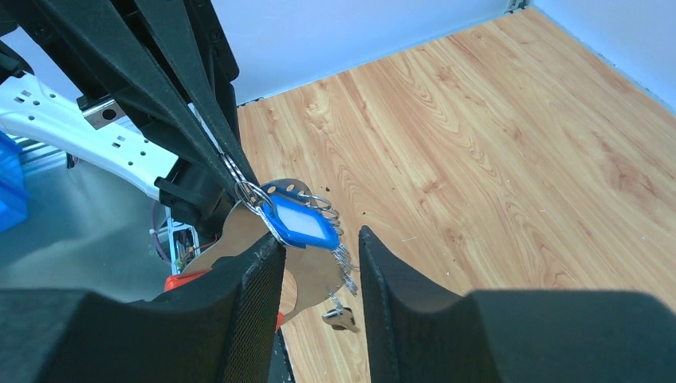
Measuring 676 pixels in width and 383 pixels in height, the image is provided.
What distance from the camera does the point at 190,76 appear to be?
0.418 ft

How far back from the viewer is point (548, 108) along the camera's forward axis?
0.596 metres

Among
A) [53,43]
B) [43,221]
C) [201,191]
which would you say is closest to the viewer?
[53,43]

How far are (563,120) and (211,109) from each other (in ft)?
2.072

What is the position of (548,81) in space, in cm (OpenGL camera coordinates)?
(39.4, 19.8, -62.8)

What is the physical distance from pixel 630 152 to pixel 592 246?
0.190m

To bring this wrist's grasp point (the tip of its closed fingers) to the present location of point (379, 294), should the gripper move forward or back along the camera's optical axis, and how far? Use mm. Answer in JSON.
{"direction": "back", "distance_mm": 72}

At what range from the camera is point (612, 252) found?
0.456 m

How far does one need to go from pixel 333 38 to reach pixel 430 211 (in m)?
0.425

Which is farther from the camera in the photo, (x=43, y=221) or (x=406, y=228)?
(x=43, y=221)

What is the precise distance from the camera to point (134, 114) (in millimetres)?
163

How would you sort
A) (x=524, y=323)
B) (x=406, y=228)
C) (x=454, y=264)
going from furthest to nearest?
(x=406, y=228)
(x=454, y=264)
(x=524, y=323)

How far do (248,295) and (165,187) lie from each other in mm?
371

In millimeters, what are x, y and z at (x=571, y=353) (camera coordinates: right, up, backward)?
(21, -14, -30)

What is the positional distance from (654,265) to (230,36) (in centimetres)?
74.5

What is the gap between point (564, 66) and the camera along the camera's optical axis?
0.643 m

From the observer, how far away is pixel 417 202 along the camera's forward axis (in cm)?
53.0

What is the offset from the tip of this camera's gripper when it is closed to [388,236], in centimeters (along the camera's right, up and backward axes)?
(8.5, -5.0, -35.6)

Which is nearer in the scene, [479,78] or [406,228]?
[406,228]

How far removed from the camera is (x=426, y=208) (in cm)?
52.2

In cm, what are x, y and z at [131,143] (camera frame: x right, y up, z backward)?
(-24.4, 5.5, -40.8)

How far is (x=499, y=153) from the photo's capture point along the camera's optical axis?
1.834 ft

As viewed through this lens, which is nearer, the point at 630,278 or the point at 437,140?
the point at 630,278

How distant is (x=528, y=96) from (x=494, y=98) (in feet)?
0.190

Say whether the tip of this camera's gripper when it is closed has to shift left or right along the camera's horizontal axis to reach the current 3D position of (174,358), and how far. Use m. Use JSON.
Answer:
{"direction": "left", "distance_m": 0.019}

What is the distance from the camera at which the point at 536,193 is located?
20.21 inches

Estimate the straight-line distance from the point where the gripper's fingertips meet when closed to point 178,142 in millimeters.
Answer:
81
